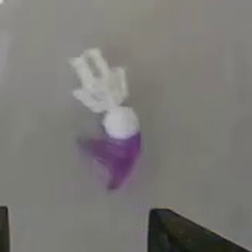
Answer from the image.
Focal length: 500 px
What's the straight distance from the surface at (39, 179) over to the white-and-purple trinket at (119, 128)?
~36 mm
How far does the surface at (237, 181) sit from the surface at (150, 135)?
~45 mm
Say which is more distant from the camera: the surface at (237, 181) or the surface at (42, 178).
the surface at (237, 181)
Estimate how far the surface at (42, 178) lies from the surface at (30, 105) in the physical scene.
~28 mm
Along the viewing direction, how far away is the white-and-purple trinket at (119, 128)?
~192 mm
Any idea how far the surface at (221, 184) is from the surface at (163, 5)?
~77 mm
